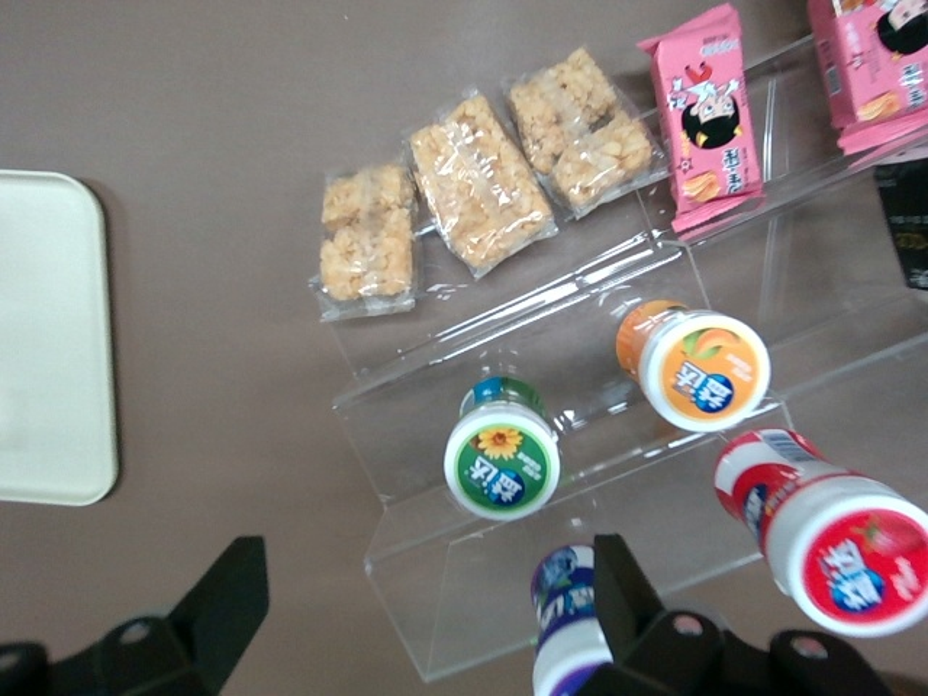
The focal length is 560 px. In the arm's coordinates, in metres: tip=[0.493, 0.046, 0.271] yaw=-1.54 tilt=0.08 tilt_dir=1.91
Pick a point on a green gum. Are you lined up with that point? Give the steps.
Green gum: at (503, 458)
Going straight down, the gripper lands at: (469, 427)
Offset right in the picture ≈ 0.016 m
Offset up in the picture ≈ -0.014 m
Picture right, in the arm's axes = (cos(yaw), sin(yaw)) = (cos(-1.54), sin(-1.54)) = (0.031, -1.000)
Picture up, in the arm's axes = (-sin(yaw), cos(yaw)) = (1.000, 0.031)
Move = offset right * picture right + offset up * picture up = 0.016 * (0.031, -1.000) + (-0.014) * (1.000, 0.031) = (-0.014, -0.016) m
Goal = tip + move = (0.493, 0.046) + (-0.014, -0.016) = (0.479, 0.030) m
Distance to move = sqrt((-0.014)^2 + (-0.016)^2) = 0.021 m
Lined up (within 0.02 m)? 0.021 >= 0.02, so no
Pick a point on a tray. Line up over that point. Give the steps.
Tray: at (51, 334)
Going straight down, the gripper lands at: (469, 427)
Offset right in the picture ≈ -0.350 m
Offset up in the picture ≈ 0.026 m
Picture right, in the arm's axes = (cos(yaw), sin(yaw)) = (cos(-1.54), sin(-1.54)) = (0.031, -1.000)
Picture up, in the arm's axes = (-sin(yaw), cos(yaw)) = (1.000, 0.031)
Move = offset right * picture right + offset up * picture up = -0.350 * (0.031, -1.000) + 0.026 * (1.000, 0.031) = (0.015, 0.351) m
Goal = tip + move = (0.493, 0.046) + (0.015, 0.351) = (0.508, 0.397) m
Distance to move = sqrt(0.015^2 + 0.351^2) = 0.351 m
Lined up before moving (within 0.02 m)? 0.351 >= 0.02, so no
